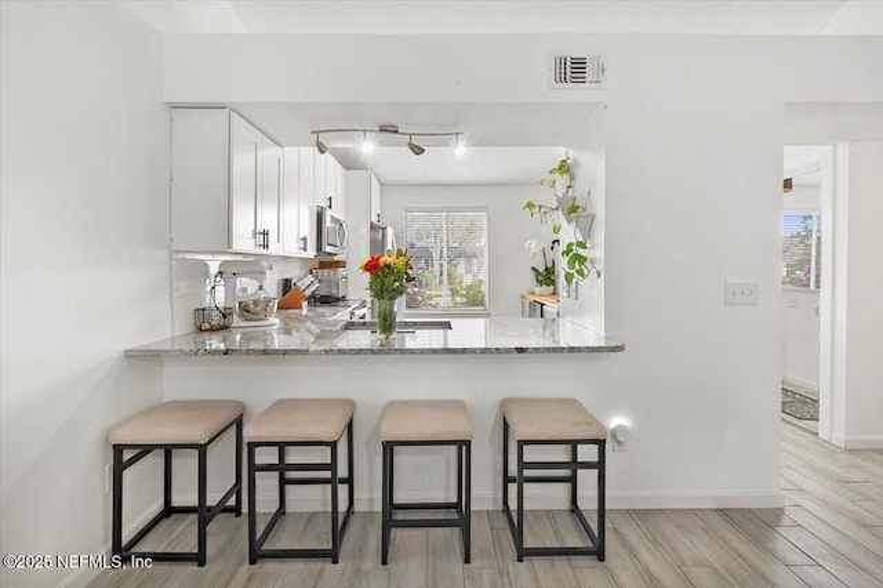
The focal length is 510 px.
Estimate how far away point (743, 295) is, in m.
2.611
